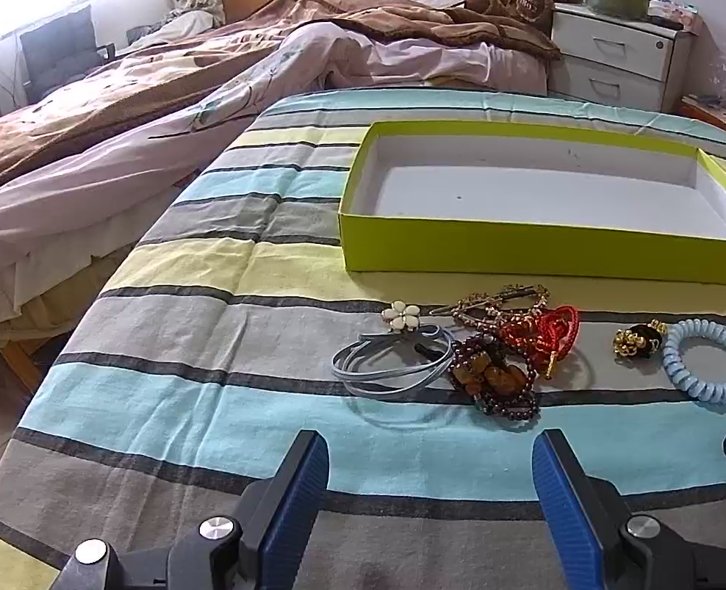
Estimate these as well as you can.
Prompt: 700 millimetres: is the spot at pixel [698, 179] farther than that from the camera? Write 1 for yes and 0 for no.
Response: 0

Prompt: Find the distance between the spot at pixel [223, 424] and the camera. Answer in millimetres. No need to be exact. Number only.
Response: 177

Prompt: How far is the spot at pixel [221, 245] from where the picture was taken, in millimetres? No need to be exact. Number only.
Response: 270

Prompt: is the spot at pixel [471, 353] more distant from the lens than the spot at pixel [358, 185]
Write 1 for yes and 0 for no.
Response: 0

